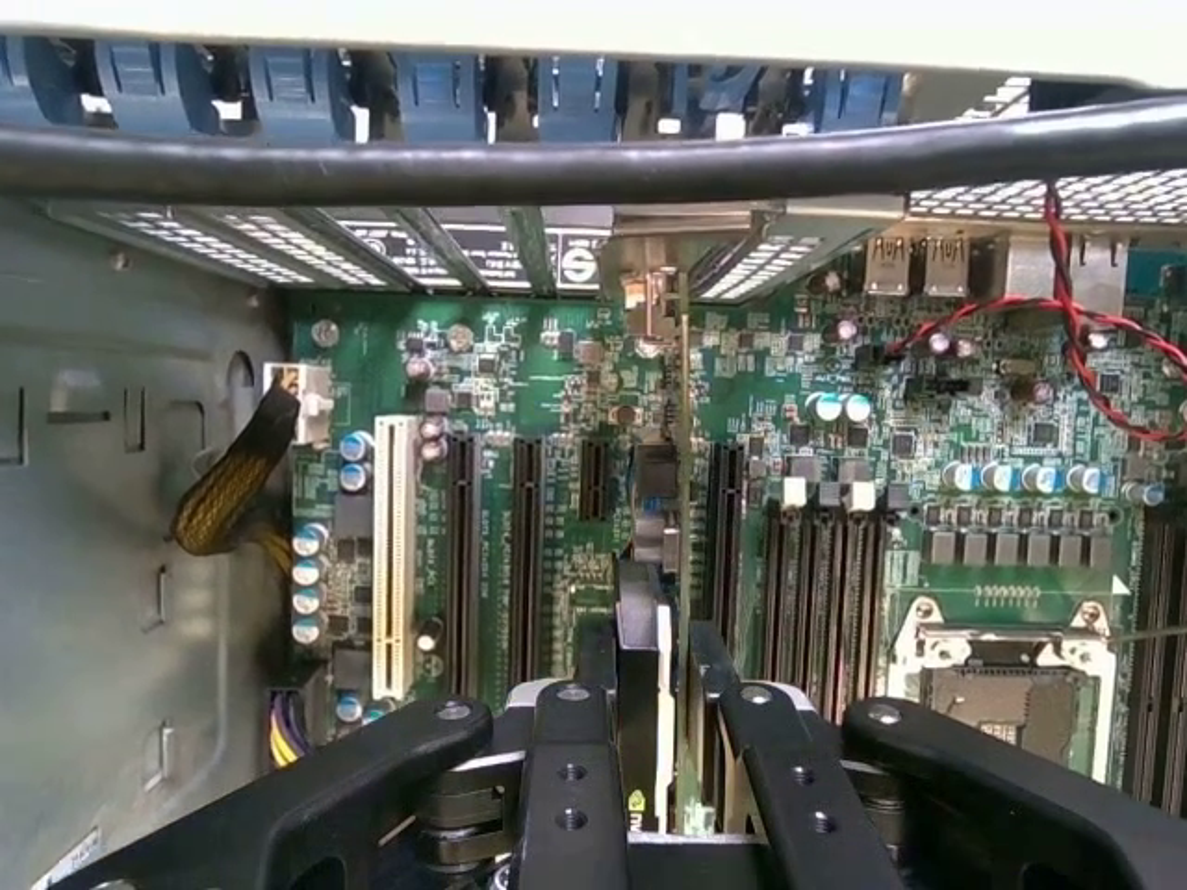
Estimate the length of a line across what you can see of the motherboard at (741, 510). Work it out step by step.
True span: about 27.6 cm
Endpoints: (293, 482), (1146, 537)
Span in the image = sqrt((1146 - 293)^2 + (537 - 482)^2) = 855 px
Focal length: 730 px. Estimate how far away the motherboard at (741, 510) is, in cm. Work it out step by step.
Distance = focal length * true span / span in the image = 730 * 27.6 / 855 = 23.6 cm
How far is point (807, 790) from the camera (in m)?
0.083
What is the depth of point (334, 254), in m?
0.169
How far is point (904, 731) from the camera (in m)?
0.101
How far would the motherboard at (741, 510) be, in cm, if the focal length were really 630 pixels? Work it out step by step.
Distance = focal length * true span / span in the image = 630 * 27.6 / 855 = 20.3 cm
